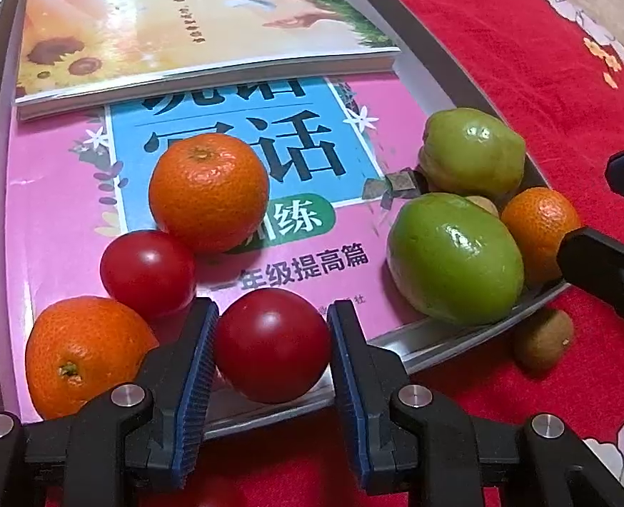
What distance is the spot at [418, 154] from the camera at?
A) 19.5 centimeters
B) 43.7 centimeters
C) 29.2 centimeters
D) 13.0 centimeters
A)
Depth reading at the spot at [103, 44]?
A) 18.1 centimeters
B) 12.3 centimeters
A)
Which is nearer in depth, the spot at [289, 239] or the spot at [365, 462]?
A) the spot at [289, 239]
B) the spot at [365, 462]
B)
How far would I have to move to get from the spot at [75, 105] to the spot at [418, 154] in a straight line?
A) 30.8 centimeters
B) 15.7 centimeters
B)
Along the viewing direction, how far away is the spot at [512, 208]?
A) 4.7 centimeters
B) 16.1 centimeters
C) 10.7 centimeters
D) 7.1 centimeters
B)
